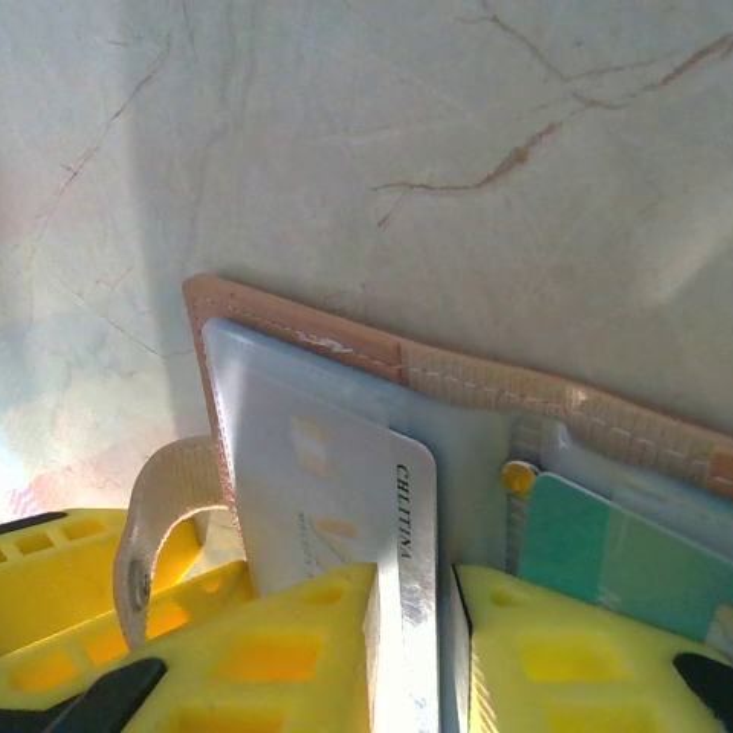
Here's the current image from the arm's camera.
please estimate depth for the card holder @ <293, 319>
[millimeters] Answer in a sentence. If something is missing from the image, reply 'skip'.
The card holder @ <293, 319> sits about 104mm away.

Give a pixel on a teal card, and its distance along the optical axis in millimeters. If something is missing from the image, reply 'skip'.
<643, 587>, 70mm

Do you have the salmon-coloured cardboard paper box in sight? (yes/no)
no

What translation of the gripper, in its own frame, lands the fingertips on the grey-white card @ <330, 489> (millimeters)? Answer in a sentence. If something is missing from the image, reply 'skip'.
The move is 15mm left, 6mm up and 18mm forward.

